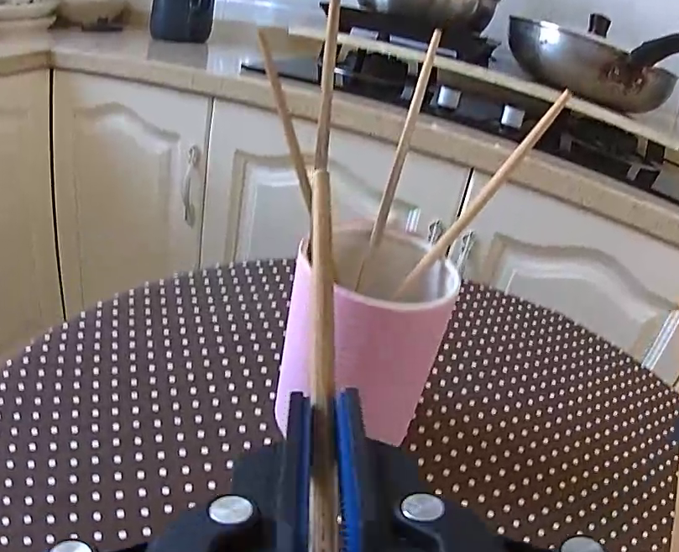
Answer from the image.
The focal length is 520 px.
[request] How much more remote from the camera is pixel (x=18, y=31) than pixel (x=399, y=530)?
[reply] 946 mm
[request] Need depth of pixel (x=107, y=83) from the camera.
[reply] 813 mm
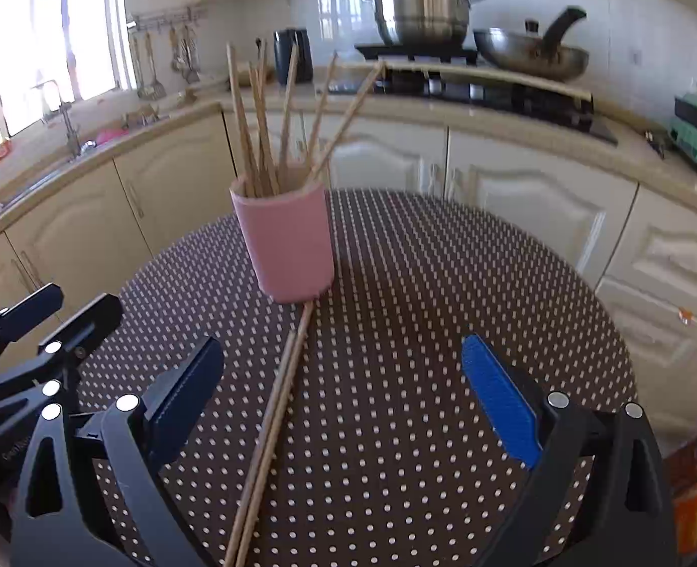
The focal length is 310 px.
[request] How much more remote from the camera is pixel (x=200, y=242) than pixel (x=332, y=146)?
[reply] 157 mm
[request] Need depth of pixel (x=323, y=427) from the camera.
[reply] 199 mm
